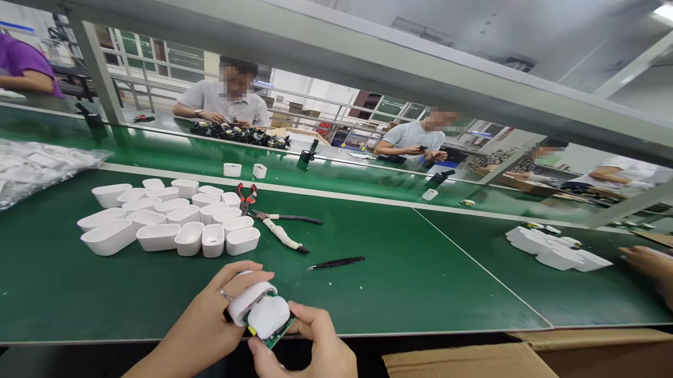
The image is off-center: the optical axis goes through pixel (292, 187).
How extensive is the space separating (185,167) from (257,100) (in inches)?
31.94

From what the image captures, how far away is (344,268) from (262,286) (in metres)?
0.163

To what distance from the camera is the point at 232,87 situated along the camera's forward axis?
107.6 cm

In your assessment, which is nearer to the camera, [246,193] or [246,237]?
[246,237]

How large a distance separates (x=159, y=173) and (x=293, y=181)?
35.6cm

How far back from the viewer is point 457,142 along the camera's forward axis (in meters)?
7.070

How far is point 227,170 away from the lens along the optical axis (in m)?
0.499

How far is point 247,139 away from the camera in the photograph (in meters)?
0.868

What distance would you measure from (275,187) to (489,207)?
221.5 centimetres

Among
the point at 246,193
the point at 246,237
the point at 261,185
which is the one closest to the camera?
the point at 246,237

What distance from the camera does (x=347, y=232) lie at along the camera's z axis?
373mm

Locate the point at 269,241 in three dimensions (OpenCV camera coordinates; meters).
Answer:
(-0.041, 0.128, 0.310)

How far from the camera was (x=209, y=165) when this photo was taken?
68.9cm

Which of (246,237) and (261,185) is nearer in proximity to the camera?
(246,237)

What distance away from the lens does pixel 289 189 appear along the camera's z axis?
514mm

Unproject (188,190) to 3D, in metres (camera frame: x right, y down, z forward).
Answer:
(-0.207, 0.010, 0.347)

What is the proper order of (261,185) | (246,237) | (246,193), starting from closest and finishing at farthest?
(246,237) → (246,193) → (261,185)

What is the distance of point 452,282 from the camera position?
307mm

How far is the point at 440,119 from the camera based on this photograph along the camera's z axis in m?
1.313

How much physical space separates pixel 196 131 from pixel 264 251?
0.833m

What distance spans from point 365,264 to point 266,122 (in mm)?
1314

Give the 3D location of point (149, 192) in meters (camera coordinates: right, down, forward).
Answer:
(-0.255, 0.013, 0.311)
